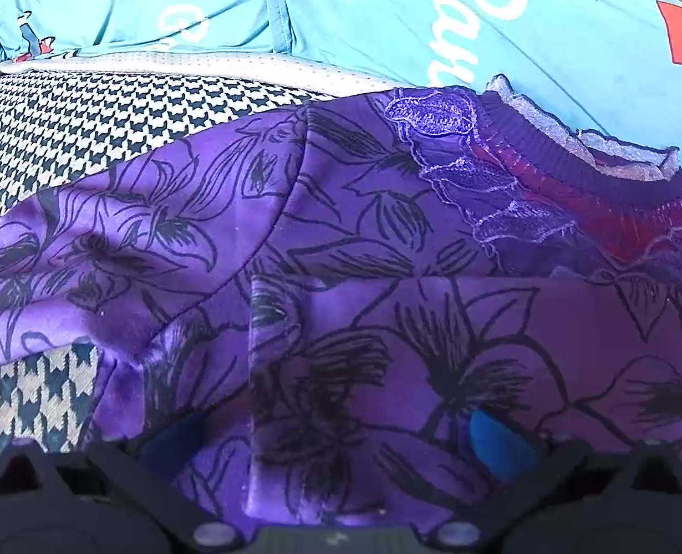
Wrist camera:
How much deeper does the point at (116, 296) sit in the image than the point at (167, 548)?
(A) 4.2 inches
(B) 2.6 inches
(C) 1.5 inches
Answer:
A
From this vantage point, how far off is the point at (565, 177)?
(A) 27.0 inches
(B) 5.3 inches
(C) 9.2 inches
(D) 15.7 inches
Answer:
C
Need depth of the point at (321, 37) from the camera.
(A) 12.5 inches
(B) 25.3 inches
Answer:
A
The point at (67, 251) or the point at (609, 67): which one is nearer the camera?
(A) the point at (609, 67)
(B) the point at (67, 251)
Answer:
B
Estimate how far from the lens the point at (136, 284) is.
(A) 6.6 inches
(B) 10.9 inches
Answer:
A
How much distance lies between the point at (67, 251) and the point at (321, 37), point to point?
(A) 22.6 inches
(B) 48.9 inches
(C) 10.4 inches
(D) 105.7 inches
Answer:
C
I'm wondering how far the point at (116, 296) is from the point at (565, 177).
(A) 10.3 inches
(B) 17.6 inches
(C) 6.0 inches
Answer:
A
